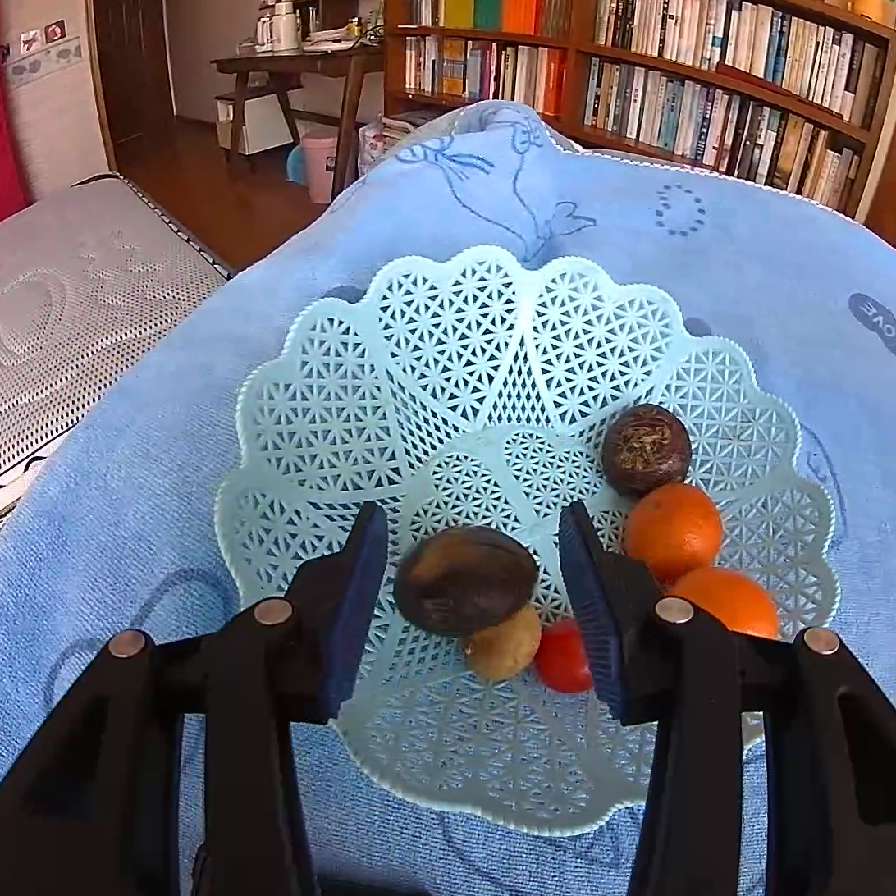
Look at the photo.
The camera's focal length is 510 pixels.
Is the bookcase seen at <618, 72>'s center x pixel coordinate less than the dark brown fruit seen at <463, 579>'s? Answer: No.
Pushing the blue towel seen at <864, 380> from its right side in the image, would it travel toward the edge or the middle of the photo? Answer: The middle.
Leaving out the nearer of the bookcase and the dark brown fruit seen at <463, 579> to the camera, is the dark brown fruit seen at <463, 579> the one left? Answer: No.
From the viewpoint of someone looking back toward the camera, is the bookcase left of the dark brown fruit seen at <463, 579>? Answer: Yes.
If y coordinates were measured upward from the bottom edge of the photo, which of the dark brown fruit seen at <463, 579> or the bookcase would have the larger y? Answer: The bookcase.
